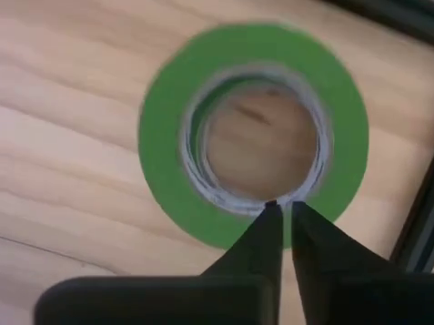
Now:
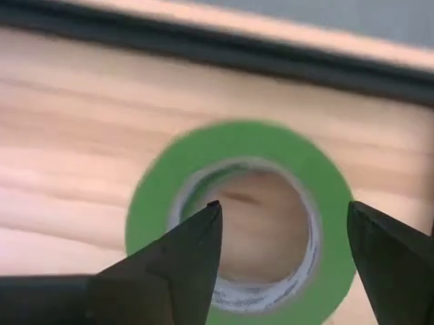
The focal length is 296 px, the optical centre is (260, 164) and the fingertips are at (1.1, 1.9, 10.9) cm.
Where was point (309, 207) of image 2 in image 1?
[324, 126]
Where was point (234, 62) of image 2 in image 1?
out of view
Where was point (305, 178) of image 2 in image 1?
[327, 96]
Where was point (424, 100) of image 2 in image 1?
out of view
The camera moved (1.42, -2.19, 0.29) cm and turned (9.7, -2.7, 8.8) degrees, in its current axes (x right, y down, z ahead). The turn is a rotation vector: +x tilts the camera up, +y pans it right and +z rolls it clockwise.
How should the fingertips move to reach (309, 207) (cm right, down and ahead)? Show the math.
In image 1: (324, 126)
Lens distortion: small
With the camera's turn undone = (324, 126) rotated by (-9.7, 2.7, -8.8) degrees = (335, 166)
Parallax in y = 166 - 207 = -41 px
Pixels from centre = 166 - 164 = 2 px
Depth = (focal length * move down - pixels from centre * move ahead) / parallax = (296 * (-2.19) - 2 * 0.29) / (-41) = (-648.24 - 0.58) / (-41) = -648.82 / (-41) = 15.8 cm
Right of the camera = (x - centre x) * depth / focal length = (309 - 260) * 15.8 / 296 = 2.6 cm
Down from the camera = (y - centre y) * depth / focal length = (207 - 164) * 15.8 / 296 = 2.3 cm
Offset = (right, down, depth) - fingertips = (2.6, 2.3, 15.8) - (1.1, 1.9, 10.9) = (1.5, 0.4, 4.9) cm
Would closing now pinch that exact spot? no
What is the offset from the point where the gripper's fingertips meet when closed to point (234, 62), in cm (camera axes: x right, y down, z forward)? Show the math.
In image 1: out of view, so can't triangulate
Depth: about 18.6 cm
Right of the camera = (x - centre x) * depth / focal length = (234 - 260) * 18.6 / 296 = -1.6 cm
Down from the camera = (y - centre y) * depth / focal length = (62 - 164) * 18.6 / 296 = -6.4 cm
Offset = (right, down, depth) - fingertips = (-1.6, -6.4, 18.6) - (1.1, 1.9, 10.9) = (-2.7, -8.3, 7.7) cm
Would closing now pinch that exact spot? no
